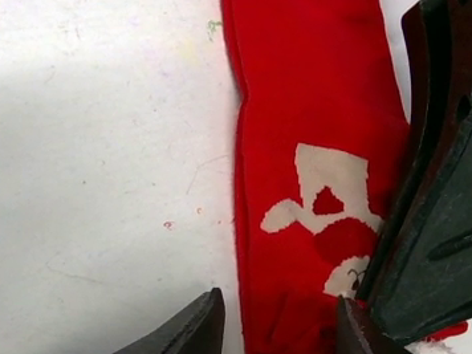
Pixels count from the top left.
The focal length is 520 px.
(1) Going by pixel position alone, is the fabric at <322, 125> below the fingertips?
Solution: nope
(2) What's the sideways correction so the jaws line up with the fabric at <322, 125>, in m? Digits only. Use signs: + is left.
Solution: -0.015
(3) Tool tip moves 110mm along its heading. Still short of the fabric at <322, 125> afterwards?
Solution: nope
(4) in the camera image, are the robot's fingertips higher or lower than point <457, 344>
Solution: higher
